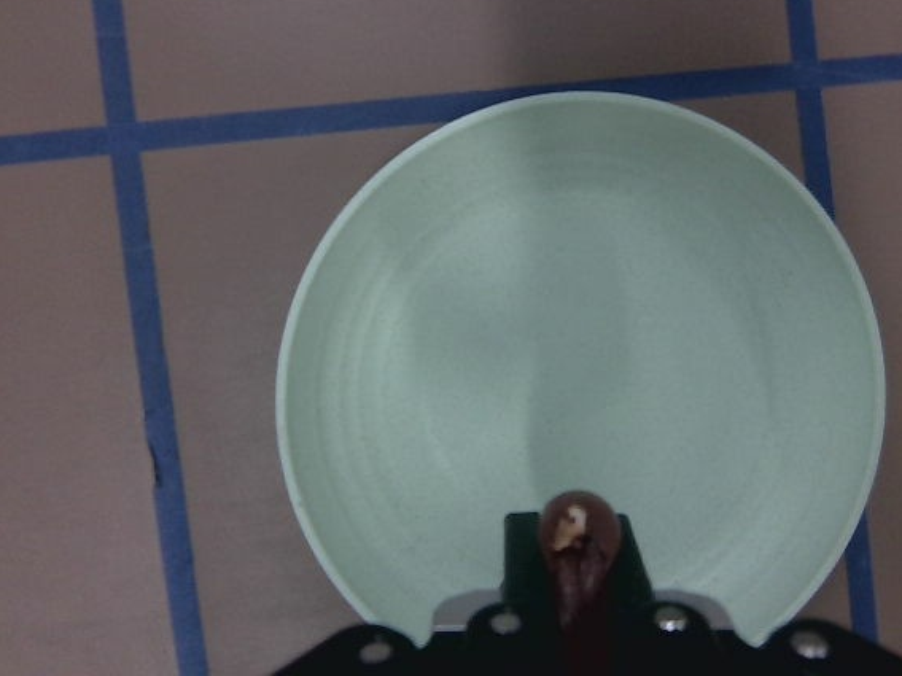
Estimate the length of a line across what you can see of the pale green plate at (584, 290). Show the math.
Actual span ≈ 20.5 cm
Edge pixels: (279, 367), (882, 367)
Span in pixels = 882 - 279 = 603 px
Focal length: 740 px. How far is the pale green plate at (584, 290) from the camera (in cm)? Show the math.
Distance = focal length × actual span / span in pixels = 740 × 20.5 / 603 = 25.2 cm
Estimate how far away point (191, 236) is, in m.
0.27
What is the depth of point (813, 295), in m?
0.26
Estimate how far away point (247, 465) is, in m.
0.28
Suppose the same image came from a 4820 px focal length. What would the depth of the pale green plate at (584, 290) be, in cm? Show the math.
Distance = focal length × actual span / span in pixels = 4820 × 20.5 / 603 = 163.9 cm
